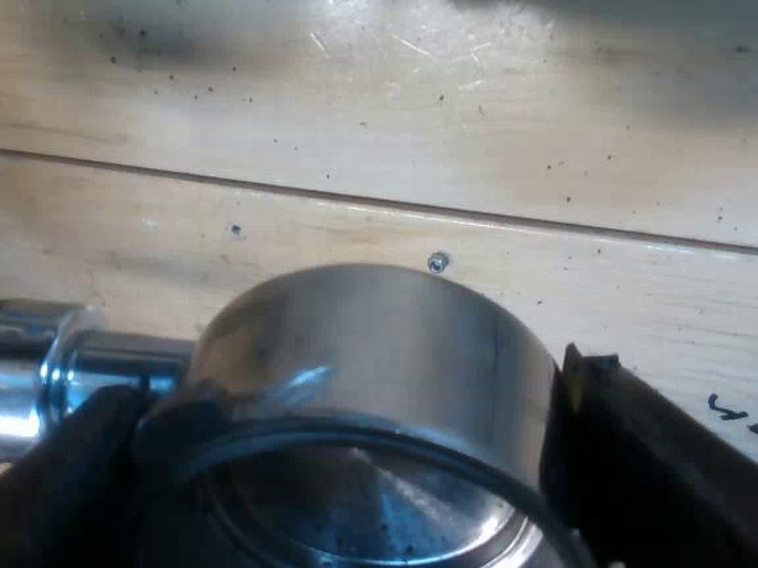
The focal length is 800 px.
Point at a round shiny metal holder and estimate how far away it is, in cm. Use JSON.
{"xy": [387, 437], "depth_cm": 8.6}
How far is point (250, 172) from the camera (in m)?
0.246
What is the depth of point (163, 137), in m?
0.253
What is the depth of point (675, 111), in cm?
18.1
